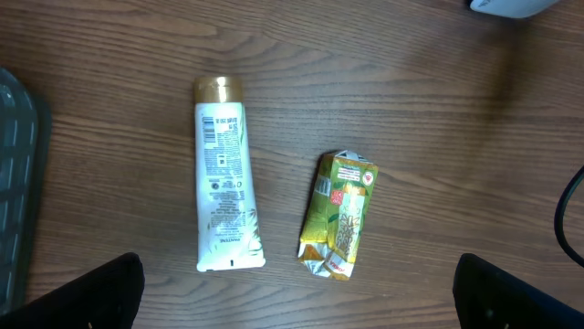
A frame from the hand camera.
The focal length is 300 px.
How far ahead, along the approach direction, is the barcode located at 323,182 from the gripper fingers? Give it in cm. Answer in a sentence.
The approach-axis offset between the TCP and the barcode located at 323,182 is 21.4 centimetres.
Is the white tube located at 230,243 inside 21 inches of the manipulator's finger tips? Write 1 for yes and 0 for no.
1
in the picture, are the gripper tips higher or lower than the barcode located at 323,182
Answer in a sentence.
In the picture, the gripper tips appear lower than the barcode located at 323,182.
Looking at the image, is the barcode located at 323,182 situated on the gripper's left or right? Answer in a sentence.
The side of the gripper that the barcode located at 323,182 is on is the right.
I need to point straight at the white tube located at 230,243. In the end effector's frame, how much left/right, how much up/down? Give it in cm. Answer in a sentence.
The in-plane displacement from the gripper axis to the white tube located at 230,243 amounts to 6.8 centimetres to the left and 14.7 centimetres down.
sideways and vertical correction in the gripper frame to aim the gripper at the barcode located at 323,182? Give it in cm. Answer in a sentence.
In the gripper's own frame, pointing the fingers straight at the barcode located at 323,182 calls for a shift of 3.4 centimetres to the right and 8.8 centimetres down.
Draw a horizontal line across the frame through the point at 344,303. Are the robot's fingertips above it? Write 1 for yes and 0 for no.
1.
